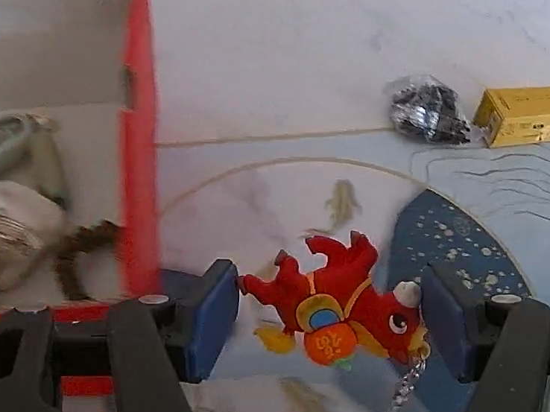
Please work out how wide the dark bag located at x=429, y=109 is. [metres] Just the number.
0.047
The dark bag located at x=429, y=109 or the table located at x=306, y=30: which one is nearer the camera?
dark bag
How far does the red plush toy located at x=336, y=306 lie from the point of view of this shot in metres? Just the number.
0.144
